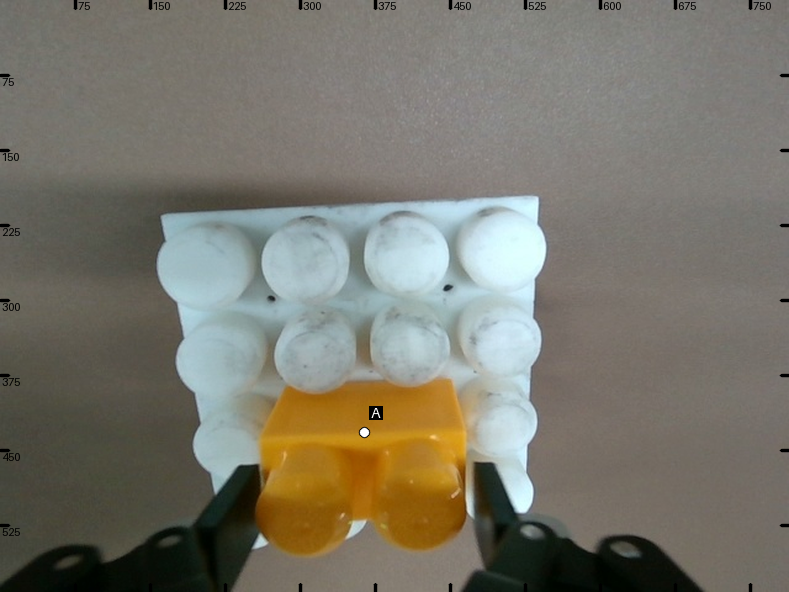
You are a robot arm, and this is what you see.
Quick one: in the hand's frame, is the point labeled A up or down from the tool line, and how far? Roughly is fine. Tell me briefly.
Nudge it 3 cm up.
